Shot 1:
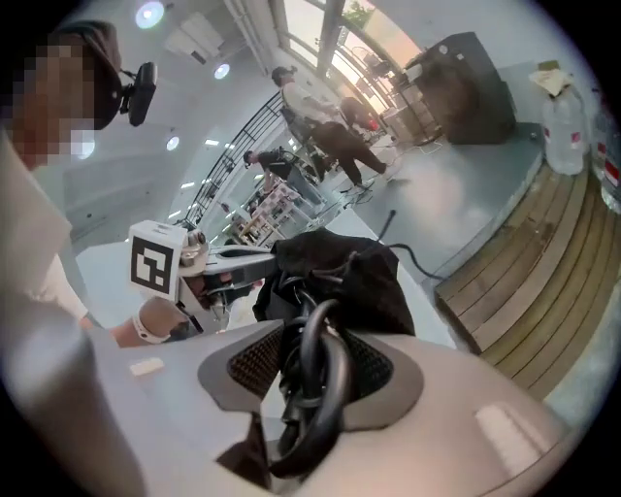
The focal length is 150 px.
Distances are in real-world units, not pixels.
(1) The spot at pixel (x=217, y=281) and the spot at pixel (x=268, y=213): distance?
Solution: 188.6 centimeters
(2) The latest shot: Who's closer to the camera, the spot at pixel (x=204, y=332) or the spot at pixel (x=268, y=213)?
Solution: The spot at pixel (x=204, y=332)
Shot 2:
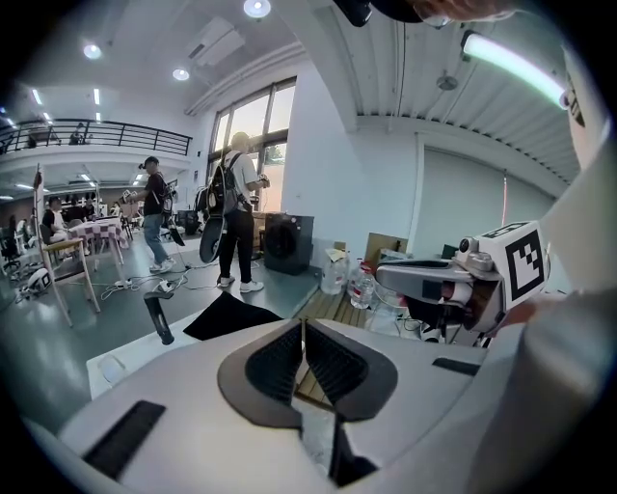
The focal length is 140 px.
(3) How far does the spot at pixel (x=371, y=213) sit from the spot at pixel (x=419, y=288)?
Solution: 233.3 centimeters
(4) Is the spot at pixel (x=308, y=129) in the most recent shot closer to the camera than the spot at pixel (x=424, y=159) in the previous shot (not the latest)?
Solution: No
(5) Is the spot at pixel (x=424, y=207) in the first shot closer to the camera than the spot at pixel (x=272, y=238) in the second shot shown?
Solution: Yes
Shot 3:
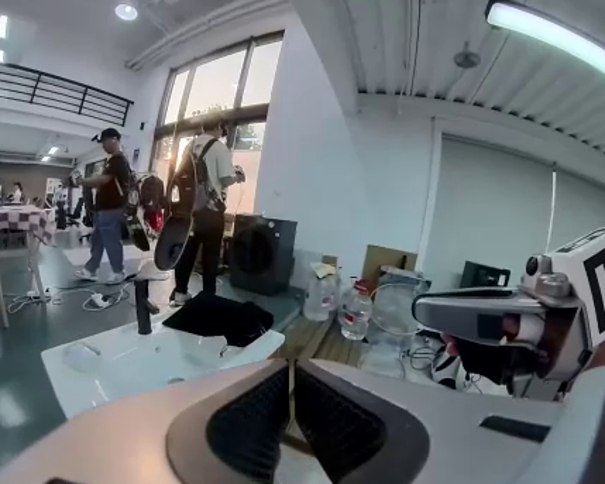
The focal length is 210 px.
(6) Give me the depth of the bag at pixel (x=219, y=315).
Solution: 69.1 centimeters
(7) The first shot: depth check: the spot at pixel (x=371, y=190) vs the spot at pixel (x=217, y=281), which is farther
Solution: The spot at pixel (x=371, y=190)
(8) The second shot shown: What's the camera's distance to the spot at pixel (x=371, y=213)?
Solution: 219.1 centimeters
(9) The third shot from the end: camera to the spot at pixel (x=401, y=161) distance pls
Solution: 149.4 centimeters
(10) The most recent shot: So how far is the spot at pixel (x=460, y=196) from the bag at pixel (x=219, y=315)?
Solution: 292.0 centimeters
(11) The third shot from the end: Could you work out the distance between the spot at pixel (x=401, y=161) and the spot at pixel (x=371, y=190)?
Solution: 58.7 centimeters
